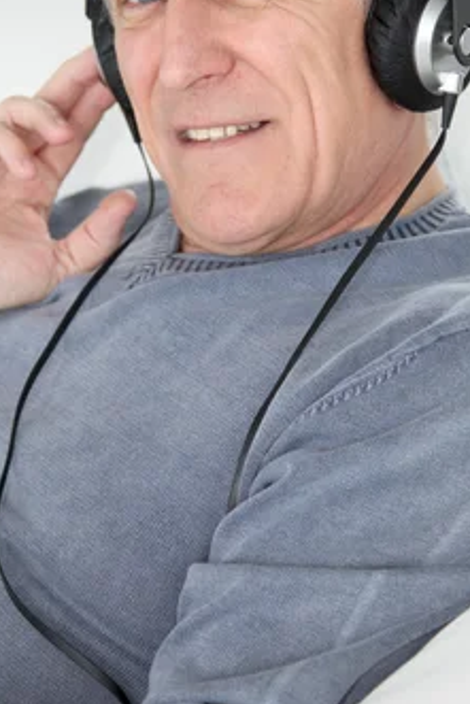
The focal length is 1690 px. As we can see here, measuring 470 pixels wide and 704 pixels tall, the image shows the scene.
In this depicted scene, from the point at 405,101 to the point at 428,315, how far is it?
0.67 ft

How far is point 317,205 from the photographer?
1.34 meters

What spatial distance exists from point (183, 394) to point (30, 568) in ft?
0.56

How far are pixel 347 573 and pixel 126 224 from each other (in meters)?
0.64

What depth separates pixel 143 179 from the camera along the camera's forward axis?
172cm

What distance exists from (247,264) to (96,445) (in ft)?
0.65

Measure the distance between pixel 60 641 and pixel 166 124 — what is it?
1.41ft

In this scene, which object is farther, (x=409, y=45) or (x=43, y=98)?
(x=43, y=98)

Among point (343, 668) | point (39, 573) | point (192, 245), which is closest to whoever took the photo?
point (343, 668)

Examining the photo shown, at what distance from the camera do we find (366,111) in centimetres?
133

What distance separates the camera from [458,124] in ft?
5.19

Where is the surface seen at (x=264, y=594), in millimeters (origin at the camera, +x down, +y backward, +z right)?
(146, -1031, 18)

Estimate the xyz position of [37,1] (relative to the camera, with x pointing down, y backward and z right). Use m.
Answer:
(-0.37, -1.78, -0.21)

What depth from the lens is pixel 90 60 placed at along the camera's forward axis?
1.57 meters

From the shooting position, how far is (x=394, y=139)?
137 centimetres

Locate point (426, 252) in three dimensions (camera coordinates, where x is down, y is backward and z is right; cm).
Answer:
(-8, -129, 15)

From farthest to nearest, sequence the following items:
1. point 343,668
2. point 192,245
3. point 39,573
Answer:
1. point 192,245
2. point 39,573
3. point 343,668

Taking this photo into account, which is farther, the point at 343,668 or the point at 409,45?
the point at 409,45

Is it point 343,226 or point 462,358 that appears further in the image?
point 343,226

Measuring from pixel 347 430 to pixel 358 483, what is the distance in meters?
0.05

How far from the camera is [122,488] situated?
4.02ft

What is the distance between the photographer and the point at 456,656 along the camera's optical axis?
878 millimetres

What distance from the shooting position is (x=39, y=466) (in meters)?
1.27
